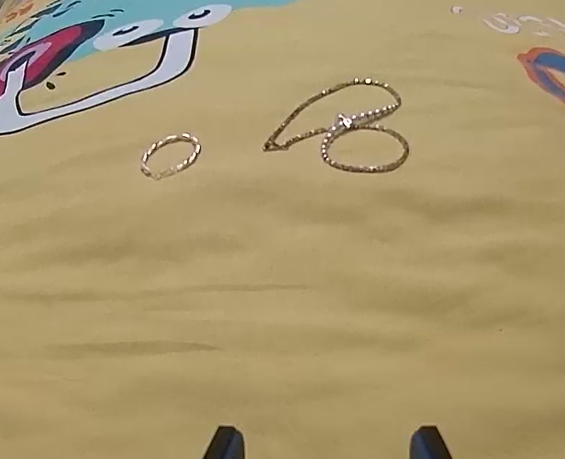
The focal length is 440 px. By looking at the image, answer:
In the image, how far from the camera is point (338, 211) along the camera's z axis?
9.02 inches

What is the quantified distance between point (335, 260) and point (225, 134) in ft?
0.417

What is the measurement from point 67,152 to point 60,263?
4.54 inches

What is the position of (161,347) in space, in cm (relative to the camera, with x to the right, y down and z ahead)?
(-5.7, 5.2, 19.1)

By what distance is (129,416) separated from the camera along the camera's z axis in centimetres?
17.0

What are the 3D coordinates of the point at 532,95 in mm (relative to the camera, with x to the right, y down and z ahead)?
(194, -119, 299)

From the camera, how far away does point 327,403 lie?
0.163 meters

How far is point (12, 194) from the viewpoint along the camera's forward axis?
29.0cm

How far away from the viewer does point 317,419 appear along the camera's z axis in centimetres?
15.9

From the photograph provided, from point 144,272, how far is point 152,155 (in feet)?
0.318

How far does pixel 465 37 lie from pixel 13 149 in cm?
42.8

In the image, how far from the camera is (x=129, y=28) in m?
0.475

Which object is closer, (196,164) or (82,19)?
(196,164)

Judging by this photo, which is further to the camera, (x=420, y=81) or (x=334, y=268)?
(x=420, y=81)

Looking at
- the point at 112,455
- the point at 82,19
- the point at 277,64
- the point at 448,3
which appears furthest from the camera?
the point at 82,19

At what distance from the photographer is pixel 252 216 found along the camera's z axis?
0.233m

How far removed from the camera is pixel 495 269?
0.195 m

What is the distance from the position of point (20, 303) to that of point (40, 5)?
0.915 meters

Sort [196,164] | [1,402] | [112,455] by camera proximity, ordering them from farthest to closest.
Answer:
[196,164], [1,402], [112,455]

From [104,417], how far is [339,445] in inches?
4.16

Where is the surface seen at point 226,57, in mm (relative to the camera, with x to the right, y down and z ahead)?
(-52, -156, 368)

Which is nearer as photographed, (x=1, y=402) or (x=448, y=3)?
(x=1, y=402)

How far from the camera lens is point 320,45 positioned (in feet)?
1.203
